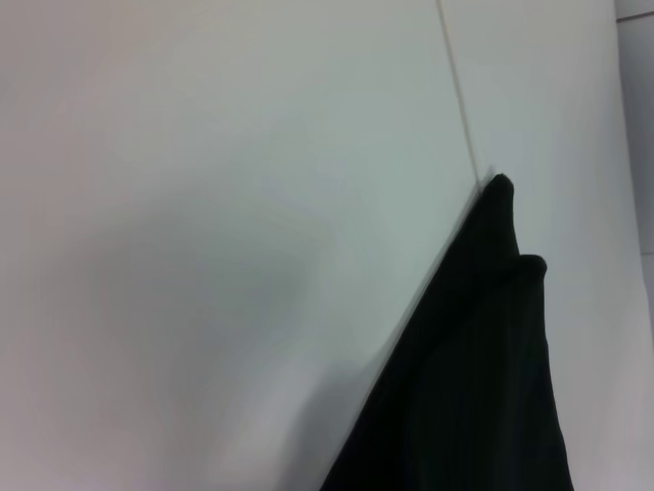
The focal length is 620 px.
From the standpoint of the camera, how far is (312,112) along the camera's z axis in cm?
19.7

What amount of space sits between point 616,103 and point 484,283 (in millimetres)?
578

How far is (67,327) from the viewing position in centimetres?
12.0

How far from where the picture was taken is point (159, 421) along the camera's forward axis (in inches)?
5.44

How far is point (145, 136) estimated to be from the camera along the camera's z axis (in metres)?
0.138

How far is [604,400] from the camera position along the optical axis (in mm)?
600

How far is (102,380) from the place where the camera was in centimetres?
12.6

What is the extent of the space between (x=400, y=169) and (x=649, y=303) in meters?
0.883

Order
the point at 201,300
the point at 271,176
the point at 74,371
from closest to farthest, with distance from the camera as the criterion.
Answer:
1. the point at 74,371
2. the point at 201,300
3. the point at 271,176

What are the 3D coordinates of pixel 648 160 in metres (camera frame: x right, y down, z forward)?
(0.453, -0.124, 0.868)

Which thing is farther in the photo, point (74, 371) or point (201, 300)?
point (201, 300)

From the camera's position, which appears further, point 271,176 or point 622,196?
point 622,196

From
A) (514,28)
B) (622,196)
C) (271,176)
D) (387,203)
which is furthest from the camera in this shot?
(622,196)

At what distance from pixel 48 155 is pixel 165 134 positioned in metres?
0.031

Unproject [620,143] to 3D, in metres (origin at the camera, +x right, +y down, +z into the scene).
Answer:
(0.372, -0.131, 0.779)

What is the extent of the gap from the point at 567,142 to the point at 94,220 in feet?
1.555

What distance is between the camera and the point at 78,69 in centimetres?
12.4

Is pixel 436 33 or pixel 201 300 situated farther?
pixel 436 33

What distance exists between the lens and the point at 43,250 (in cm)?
11.6

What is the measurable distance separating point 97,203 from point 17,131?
0.067ft

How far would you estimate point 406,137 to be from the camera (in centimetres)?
25.7

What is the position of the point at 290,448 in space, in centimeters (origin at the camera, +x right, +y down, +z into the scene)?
(-0.8, 5.7, 17.9)
